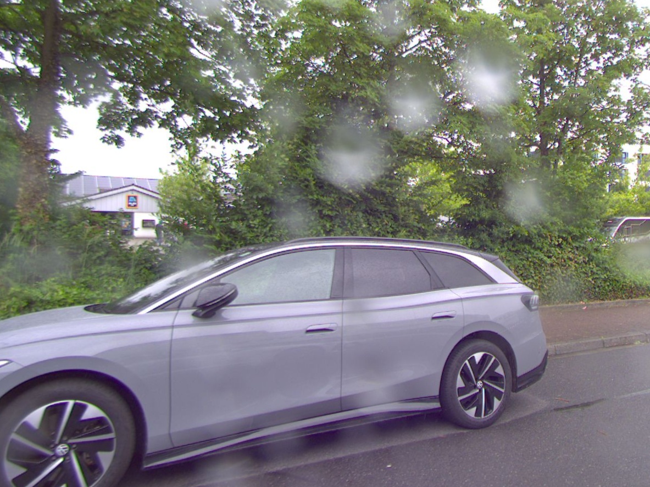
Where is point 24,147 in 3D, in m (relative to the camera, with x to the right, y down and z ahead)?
(-4.72, -1.48, 9.38)

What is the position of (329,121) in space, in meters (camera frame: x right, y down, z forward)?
(0.10, -2.13, 9.81)

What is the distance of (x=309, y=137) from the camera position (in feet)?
31.4

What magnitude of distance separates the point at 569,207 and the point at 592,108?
4.38 metres

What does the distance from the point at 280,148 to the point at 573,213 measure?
680 centimetres

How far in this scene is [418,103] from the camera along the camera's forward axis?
9.58m

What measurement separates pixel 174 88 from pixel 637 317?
33.3 feet

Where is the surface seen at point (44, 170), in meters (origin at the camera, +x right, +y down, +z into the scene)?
(-5.23, -1.34, 11.07)

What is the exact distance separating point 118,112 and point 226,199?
5.14 m

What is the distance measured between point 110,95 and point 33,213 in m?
4.27

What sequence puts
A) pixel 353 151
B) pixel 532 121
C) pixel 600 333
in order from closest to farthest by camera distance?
1. pixel 600 333
2. pixel 353 151
3. pixel 532 121

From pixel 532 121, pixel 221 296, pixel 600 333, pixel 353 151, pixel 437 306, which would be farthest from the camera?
pixel 532 121

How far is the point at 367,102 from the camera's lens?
963 centimetres

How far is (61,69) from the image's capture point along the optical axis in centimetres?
1028

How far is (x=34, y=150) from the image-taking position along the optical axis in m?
9.49

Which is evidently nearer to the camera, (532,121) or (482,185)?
(482,185)

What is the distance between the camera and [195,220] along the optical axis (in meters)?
8.79

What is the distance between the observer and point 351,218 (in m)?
8.83

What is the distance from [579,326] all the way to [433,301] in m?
5.28

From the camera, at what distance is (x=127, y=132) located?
42.6ft

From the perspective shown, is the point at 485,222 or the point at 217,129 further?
the point at 485,222

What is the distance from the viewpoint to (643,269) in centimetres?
1265

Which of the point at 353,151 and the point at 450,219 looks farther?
the point at 450,219
